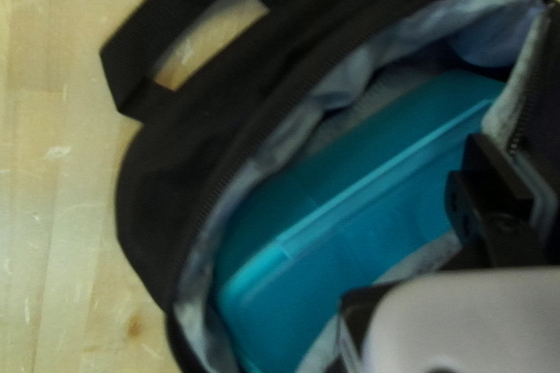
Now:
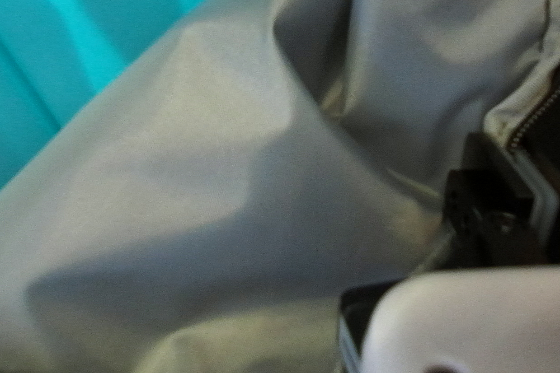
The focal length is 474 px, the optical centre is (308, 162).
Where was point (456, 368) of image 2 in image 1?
on the gripper
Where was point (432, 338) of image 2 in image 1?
on the gripper
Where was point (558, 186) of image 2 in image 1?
on the gripper
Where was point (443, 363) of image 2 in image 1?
on the gripper
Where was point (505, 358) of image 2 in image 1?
on the gripper
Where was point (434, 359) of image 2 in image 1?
on the gripper
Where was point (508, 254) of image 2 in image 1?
on the gripper
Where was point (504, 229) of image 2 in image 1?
on the gripper
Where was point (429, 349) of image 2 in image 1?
on the gripper
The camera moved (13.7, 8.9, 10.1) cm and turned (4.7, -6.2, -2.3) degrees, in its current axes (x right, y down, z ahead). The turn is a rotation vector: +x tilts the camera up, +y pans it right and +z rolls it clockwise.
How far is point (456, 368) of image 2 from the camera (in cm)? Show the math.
Match in image 1: it moves with the camera, so can't triangulate
Depth by eye: about 7.0 cm
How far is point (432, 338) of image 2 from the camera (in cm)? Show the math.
Match in image 1: it moves with the camera, so can't triangulate
Depth by eye: about 7.7 cm
